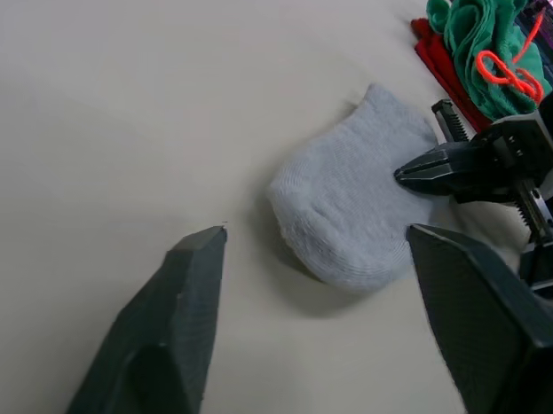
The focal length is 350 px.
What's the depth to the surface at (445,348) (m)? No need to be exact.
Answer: 0.08 meters or so.
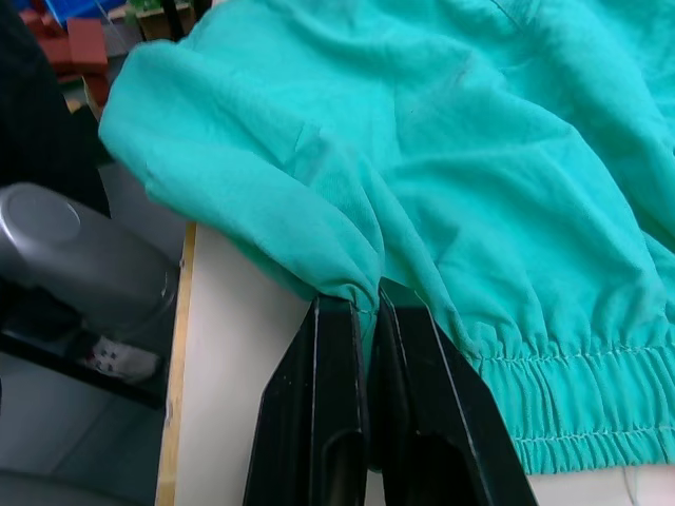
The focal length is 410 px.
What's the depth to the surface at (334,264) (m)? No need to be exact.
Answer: 0.09 meters or so.
